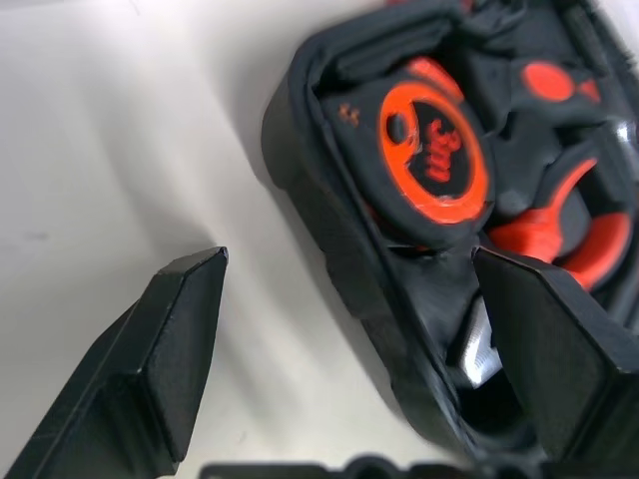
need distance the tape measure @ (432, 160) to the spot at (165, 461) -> approximately 0.099 meters
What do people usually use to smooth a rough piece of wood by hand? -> Sandpaper
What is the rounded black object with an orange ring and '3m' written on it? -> It is a tape measure.
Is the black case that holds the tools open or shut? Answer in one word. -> Open
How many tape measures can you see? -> There is one tape measure.
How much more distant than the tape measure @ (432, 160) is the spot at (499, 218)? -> approximately 0.026 meters
